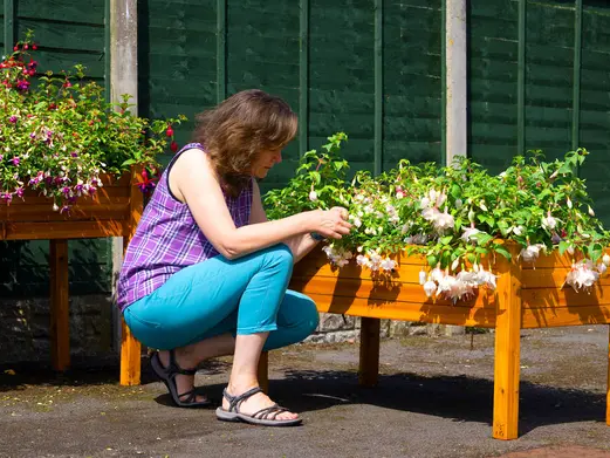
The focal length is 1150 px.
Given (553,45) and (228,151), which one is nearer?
(228,151)

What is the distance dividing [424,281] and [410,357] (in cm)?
277

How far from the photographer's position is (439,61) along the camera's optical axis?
8.38 metres

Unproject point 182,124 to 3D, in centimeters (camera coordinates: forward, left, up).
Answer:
(705, 75, 64)

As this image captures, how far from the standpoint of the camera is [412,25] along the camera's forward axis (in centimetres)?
821

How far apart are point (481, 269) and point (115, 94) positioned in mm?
3228

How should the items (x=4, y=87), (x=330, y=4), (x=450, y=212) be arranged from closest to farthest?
(x=450, y=212) < (x=4, y=87) < (x=330, y=4)

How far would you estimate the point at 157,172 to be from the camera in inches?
224

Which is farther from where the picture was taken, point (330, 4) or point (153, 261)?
point (330, 4)

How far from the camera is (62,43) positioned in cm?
661

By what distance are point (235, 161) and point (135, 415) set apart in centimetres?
116

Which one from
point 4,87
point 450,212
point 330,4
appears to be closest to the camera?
point 450,212

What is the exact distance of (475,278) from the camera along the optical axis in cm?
415

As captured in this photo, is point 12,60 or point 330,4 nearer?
point 12,60

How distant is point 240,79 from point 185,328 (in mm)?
3036

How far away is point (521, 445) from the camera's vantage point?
13.7ft

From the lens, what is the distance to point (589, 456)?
4.03 m

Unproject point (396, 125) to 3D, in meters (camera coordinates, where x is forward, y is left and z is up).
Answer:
(8.12, -0.65, 0.73)

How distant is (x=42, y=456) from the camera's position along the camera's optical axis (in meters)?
3.98

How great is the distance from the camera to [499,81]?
28.6ft

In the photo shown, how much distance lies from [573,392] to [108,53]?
3286 millimetres

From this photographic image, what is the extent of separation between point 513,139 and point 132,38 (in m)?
3.34

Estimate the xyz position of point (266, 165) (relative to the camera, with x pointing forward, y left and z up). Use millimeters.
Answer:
(4577, 154, 252)
